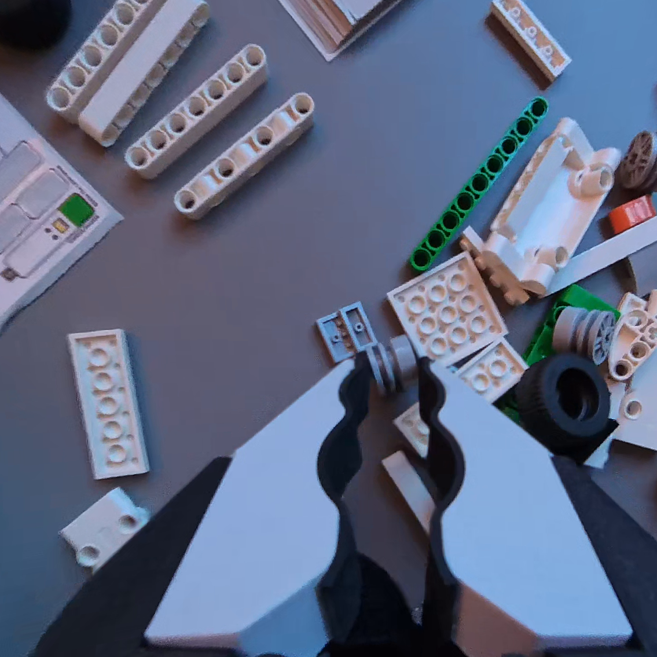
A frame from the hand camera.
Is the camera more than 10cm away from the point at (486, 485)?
no
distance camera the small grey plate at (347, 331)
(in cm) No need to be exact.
Its depth is about 16cm.
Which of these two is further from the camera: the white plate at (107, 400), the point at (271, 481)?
The white plate at (107, 400), I'd say.
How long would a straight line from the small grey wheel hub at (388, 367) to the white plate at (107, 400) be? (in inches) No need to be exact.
roughly 4in
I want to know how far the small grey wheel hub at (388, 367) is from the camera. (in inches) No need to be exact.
I'd estimate 6in.
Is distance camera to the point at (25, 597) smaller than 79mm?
no
